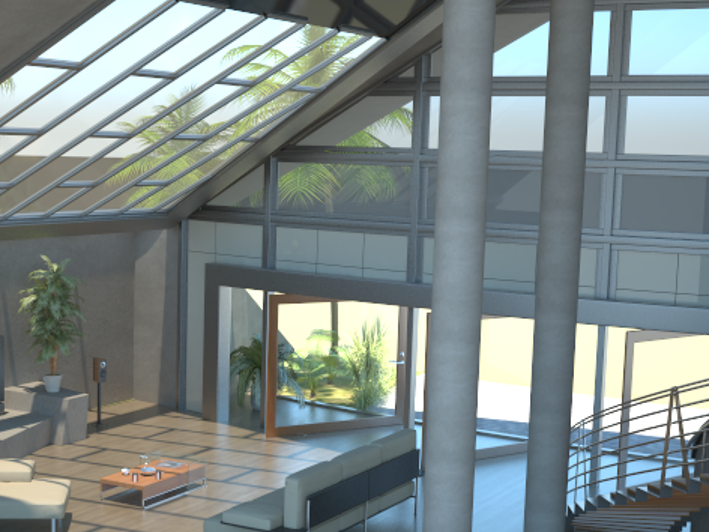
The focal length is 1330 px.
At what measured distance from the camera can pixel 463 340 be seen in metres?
9.99

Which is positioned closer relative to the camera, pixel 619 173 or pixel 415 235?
pixel 619 173

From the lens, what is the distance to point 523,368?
58.0 ft

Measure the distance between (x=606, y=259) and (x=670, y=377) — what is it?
161cm

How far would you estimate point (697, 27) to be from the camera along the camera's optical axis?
15.3 meters

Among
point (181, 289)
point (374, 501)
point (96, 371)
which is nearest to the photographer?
point (374, 501)

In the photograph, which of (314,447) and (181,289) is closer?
(314,447)

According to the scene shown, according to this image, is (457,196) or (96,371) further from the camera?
(96,371)

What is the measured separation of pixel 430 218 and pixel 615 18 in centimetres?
332

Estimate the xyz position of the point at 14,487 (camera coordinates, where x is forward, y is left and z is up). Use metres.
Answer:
(13.36, 3.48, -2.26)

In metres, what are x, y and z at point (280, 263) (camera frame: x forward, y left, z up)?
(18.49, 1.03, 0.03)

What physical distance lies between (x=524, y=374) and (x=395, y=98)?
4.00 m

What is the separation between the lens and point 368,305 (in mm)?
18865

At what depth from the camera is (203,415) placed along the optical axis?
62.9ft

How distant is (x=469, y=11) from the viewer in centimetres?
978

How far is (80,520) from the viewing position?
45.3 ft

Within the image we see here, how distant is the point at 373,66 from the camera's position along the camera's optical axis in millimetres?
16152

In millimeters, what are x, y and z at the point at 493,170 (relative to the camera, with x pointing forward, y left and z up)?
(16560, -1699, 1165)

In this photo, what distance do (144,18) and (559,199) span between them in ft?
13.2

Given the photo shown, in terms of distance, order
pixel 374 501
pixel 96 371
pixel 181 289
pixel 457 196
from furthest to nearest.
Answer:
1. pixel 181 289
2. pixel 96 371
3. pixel 374 501
4. pixel 457 196

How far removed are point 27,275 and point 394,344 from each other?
17.3 feet

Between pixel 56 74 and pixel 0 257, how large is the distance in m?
5.98

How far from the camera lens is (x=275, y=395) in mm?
18131
